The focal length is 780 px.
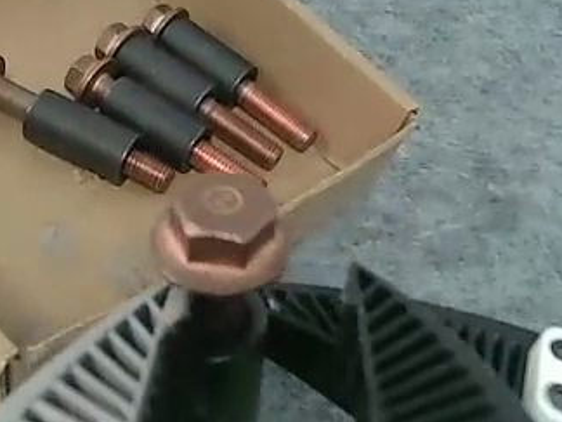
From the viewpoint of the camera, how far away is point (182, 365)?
117mm

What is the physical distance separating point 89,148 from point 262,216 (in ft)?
0.484

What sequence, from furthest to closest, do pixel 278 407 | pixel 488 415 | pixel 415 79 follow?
pixel 415 79 > pixel 278 407 > pixel 488 415

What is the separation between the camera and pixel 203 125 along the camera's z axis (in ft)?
0.886

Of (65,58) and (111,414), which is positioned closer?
(111,414)

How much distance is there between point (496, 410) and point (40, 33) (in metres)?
0.250

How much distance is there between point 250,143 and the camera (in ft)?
0.912

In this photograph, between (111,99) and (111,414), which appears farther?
(111,99)

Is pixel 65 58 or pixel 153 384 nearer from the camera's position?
pixel 153 384

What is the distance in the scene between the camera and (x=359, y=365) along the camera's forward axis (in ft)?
0.348

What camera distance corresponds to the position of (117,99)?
0.872 feet

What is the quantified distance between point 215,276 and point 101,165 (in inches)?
5.78

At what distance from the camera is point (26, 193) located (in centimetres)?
25.3

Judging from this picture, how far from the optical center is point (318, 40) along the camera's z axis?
275 mm

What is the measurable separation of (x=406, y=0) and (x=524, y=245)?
5.75 inches

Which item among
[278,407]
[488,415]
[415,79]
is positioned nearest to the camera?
[488,415]

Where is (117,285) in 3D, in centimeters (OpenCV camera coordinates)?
(-5.0, 2.3, 23.9)

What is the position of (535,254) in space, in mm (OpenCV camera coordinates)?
(96, 16, 295)

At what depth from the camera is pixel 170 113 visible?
0.268 m

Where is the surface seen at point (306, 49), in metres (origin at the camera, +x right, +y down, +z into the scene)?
(0.009, -0.058, 0.280)

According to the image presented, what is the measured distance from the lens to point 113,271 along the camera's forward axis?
0.242 meters

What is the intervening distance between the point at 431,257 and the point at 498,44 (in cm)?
14.2

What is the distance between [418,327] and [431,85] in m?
0.248
